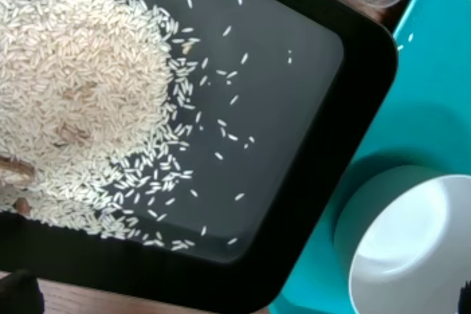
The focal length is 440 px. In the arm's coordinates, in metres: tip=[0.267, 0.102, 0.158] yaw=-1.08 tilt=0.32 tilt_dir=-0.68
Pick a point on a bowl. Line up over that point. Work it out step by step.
Bowl: at (427, 254)
Where the gripper would land: (163, 107)
Offset right in the image ≈ 0.194 m
Offset up in the image ≈ -0.130 m
Image right, in the arm's axes = (cos(yaw), sin(yaw)) = (cos(-1.08), sin(-1.08)) = (0.471, -0.882)
Image up, in the arm's axes = (-sin(yaw), cos(yaw)) = (0.882, 0.471)
Move = offset right × image right + offset up × image up = 0.194 × (0.471, -0.882) + (-0.130) × (0.882, 0.471) = (-0.023, -0.232) m
Goal = tip + move = (0.267, 0.102) + (-0.023, -0.232) = (0.244, -0.130) m
Length of the move = √((-0.023)² + (-0.232)²) = 0.233 m
Lined up before moving (within 0.02 m)? 0.233 ≥ 0.02, so no
